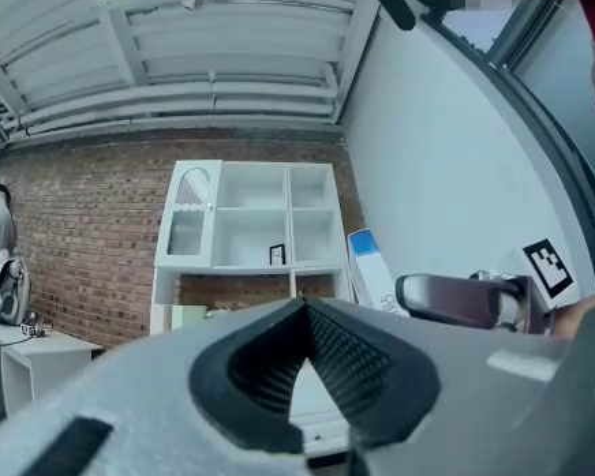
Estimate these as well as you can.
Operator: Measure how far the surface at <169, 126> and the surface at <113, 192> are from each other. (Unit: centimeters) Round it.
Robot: 82 centimeters
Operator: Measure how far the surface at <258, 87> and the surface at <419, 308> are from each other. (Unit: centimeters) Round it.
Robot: 173 centimeters
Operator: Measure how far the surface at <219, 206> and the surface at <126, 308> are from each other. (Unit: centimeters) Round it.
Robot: 96 centimeters
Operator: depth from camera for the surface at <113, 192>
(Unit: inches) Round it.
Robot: 53 inches
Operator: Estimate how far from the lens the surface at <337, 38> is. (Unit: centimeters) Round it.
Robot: 127 centimeters
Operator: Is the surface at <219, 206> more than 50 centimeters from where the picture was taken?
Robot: Yes
